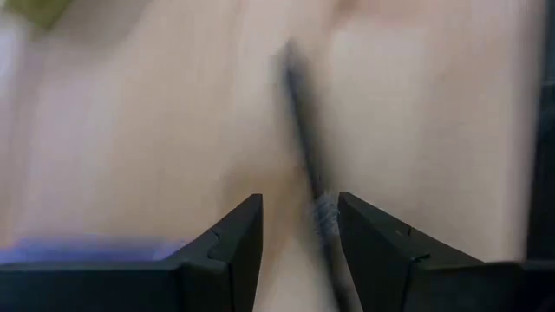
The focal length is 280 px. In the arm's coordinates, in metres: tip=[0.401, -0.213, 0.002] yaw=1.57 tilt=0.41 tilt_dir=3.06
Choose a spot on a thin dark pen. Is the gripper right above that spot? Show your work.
Thin dark pen: at (309, 154)
Spot straight below the gripper: (302, 204)
Gap right in the picture ≈ 0.003 m
Gap up in the picture ≈ 0.021 m
Picture right, in the arm's axes = (cos(yaw), sin(yaw)) = (cos(1.57), sin(1.57)) = (0.001, 1.000)
Picture up, in the arm's axes = (-sin(yaw), cos(yaw)) = (-1.000, 0.001)
Move = gap right · picture right + gap up · picture up = 0.003 · (0.001, 1.000) + 0.021 · (-1.000, 0.001) = (-0.021, 0.003) m
New position = tip + move = (0.401, -0.213) + (-0.021, 0.003) = (0.380, -0.210) m
Distance to move = √((-0.021)² + 0.003²) = 0.021 m
Lined up (within 0.02 m)? 0.021 ≥ 0.02, so no
